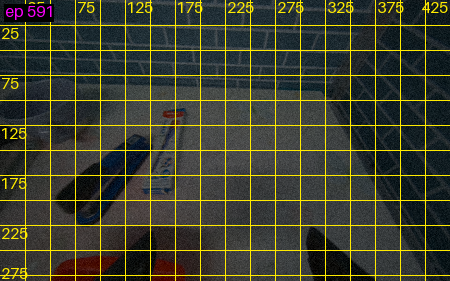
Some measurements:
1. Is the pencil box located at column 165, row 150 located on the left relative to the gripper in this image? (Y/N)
Y
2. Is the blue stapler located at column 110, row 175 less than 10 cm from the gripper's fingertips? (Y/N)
N
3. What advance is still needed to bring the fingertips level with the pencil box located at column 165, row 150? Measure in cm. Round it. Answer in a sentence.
Counting only the direction the gripper points, the pencil box located at column 165, row 150 is ahead of the jaw tips by 21 cm.
